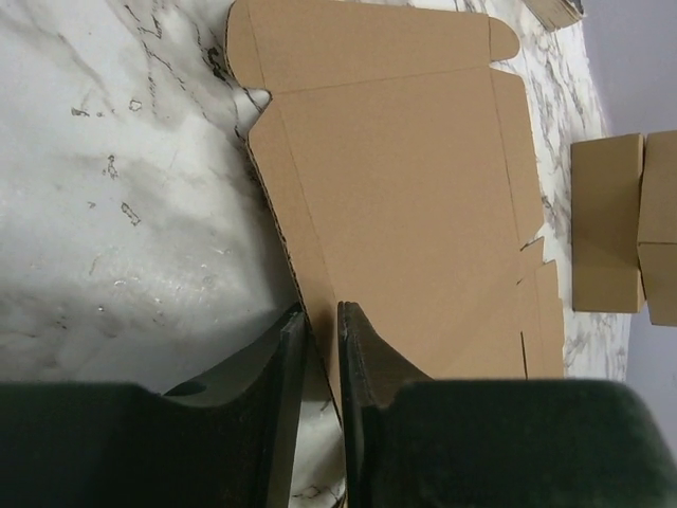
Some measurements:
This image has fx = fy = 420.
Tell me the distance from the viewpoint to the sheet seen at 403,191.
198 millimetres
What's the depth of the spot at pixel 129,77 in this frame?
106 millimetres
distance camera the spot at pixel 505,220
288 millimetres
